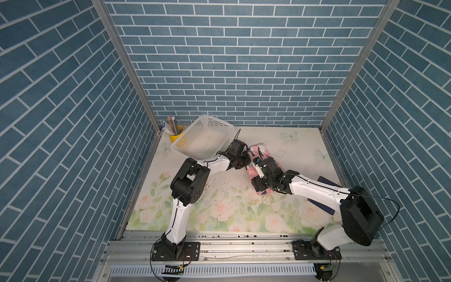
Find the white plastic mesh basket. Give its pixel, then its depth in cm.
(207, 138), 116.8 cm
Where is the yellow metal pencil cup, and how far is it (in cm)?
(173, 139), 105.9 cm
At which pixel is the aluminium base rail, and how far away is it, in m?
(269, 249), 0.766 m
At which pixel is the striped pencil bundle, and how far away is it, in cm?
(176, 130), 107.0 cm
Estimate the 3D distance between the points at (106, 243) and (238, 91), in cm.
99.8
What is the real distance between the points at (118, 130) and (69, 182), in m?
0.31
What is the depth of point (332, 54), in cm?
88.5
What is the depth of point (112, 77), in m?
0.81
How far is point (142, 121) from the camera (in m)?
1.08
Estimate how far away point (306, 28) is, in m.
0.79
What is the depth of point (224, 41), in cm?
82.7
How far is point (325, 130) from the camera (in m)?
1.25
